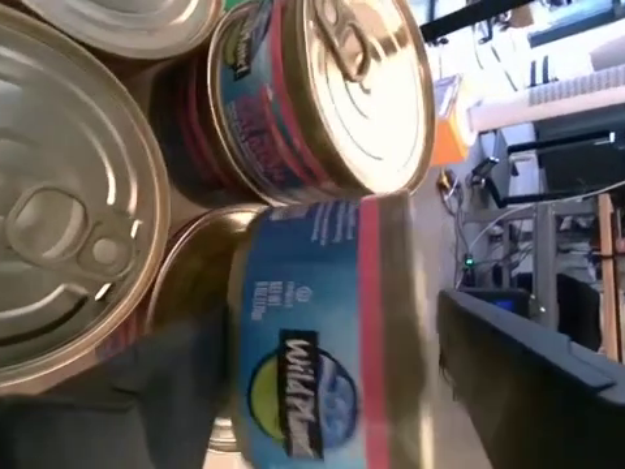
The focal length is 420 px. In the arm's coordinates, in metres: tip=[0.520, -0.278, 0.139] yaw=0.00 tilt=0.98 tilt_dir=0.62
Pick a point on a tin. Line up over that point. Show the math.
Tin: at (313, 331)
Where the gripper would land: (213, 305)
Gap right in the image ≈ -0.021 m, ignoring height (the point only appears right of the landing spot because of the viewpoint)
Gap up in the image ≈ -0.004 m
Image right, in the arm's axes = (cos(yaw), sin(yaw)) = (cos(0.00), sin(0.00)) = (1.000, 0.000)
Image up, in the arm's axes = (-sin(yaw), cos(yaw)) = (0.000, 1.000)
Move = gap right · image right + gap up · image up = -0.021 · (1.000, 0.000) + (-0.004) · (0.000, 1.000) = (-0.021, -0.004) m
Target = tip + move = (0.520, -0.278) + (-0.021, -0.004) = (0.499, -0.282) m
Length of the move = √((-0.021)² + (-0.004)²) = 0.021 m
Lined up before the move (within 0.02 m)? 0.021 ≥ 0.02, so no
